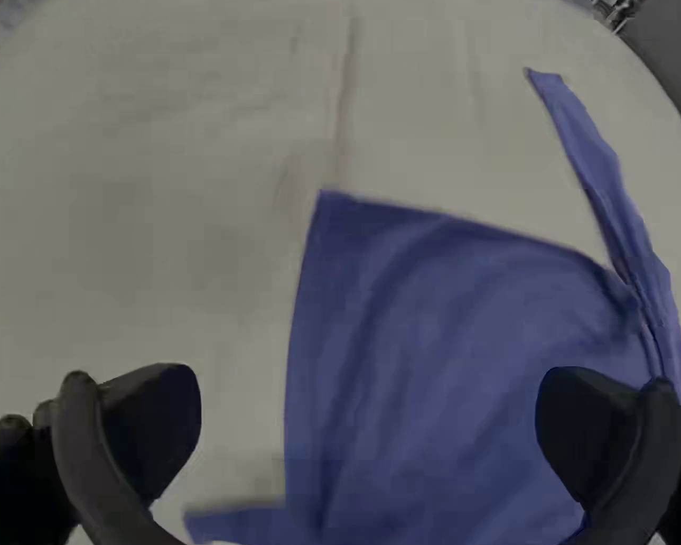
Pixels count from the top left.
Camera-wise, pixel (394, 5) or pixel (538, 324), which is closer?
Pixel (538, 324)
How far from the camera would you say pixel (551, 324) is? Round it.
20 cm
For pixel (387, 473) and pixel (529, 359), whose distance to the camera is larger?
Pixel (529, 359)
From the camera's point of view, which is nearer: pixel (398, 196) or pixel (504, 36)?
Pixel (398, 196)
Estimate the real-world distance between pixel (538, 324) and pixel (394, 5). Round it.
44 cm
